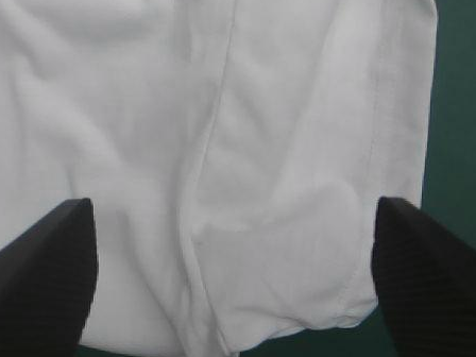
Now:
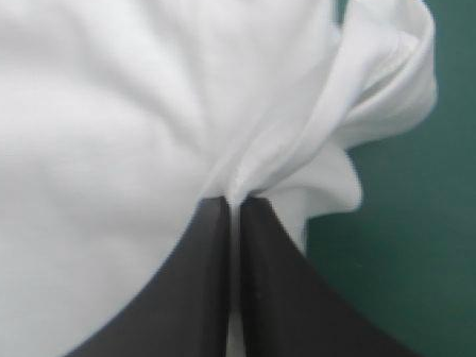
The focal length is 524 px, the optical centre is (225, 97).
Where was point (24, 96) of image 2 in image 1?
out of view
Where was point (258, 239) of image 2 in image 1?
on the gripper
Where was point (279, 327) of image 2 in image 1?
on the gripper
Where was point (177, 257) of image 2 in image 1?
on the gripper
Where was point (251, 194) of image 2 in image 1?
moved
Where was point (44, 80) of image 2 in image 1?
out of view
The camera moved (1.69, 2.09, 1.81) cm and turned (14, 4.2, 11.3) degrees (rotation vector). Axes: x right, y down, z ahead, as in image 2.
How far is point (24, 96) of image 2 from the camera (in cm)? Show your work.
Same point in image 1: out of view, so can't triangulate
Depth ≈ 21.6 cm
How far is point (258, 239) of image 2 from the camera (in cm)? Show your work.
Same point in image 1: it moves with the camera, so can't triangulate
Depth ≈ 9.7 cm
